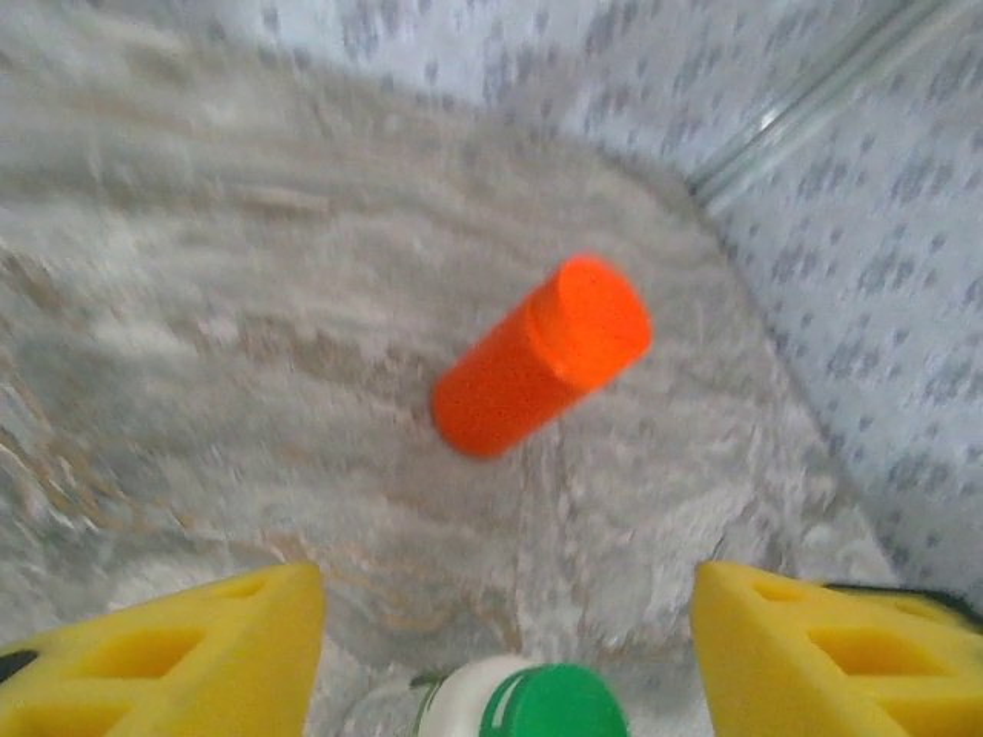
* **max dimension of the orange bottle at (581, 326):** 117 millimeters
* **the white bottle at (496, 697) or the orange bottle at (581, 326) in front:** the white bottle
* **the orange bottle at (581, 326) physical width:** 46 millimeters
